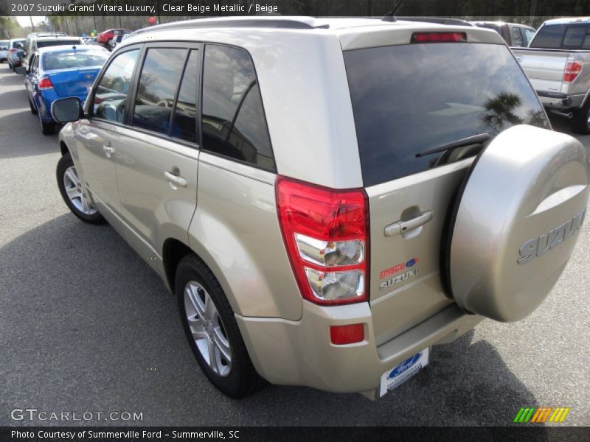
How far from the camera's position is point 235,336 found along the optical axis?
2113 mm

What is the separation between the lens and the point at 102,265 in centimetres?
393

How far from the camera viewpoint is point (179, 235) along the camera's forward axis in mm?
2336

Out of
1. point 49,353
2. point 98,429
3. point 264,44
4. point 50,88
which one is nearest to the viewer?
point 264,44

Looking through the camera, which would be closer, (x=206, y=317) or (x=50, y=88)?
(x=206, y=317)

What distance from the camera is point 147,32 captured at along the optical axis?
2.96m

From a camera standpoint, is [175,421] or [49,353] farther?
[49,353]

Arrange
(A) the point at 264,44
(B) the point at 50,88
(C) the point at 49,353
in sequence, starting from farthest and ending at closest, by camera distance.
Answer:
(B) the point at 50,88, (C) the point at 49,353, (A) the point at 264,44

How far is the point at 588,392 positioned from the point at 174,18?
3838cm

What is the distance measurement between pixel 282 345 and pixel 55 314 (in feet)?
7.03

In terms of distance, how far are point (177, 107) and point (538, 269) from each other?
6.47 ft

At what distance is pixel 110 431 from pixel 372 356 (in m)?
1.46

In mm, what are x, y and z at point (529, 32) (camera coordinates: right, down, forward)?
(6756, -5420, 12891)

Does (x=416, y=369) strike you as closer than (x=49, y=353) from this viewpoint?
Yes

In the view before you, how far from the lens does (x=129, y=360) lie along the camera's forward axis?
2.76 meters

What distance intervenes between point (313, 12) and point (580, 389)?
33.2 meters

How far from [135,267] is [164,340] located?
115cm

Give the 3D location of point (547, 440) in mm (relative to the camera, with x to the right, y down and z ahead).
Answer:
(1215, 1056, 2156)

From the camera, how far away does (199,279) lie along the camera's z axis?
2297 mm

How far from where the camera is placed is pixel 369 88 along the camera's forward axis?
1.76m

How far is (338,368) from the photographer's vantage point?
177cm

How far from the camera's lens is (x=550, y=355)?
2684mm

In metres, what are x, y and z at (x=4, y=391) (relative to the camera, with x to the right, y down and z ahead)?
(-1.64, 0.97, 2.54)
